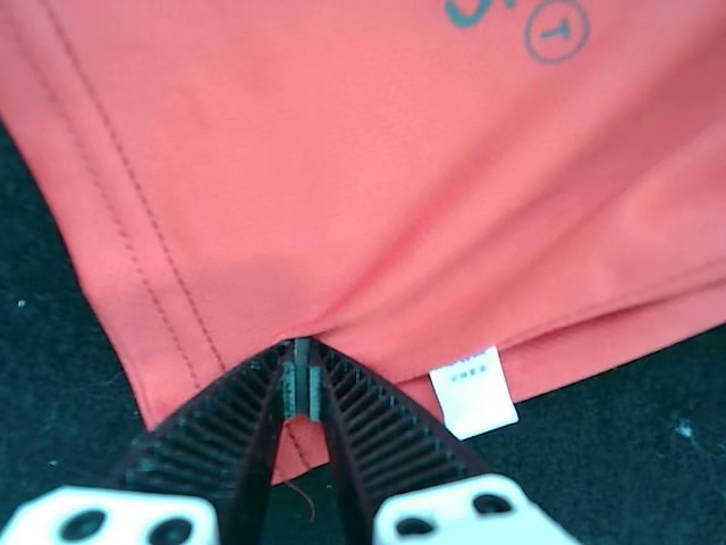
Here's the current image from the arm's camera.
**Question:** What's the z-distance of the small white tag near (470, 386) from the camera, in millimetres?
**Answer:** 139 mm

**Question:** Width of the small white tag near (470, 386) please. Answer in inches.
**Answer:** 0.7 in

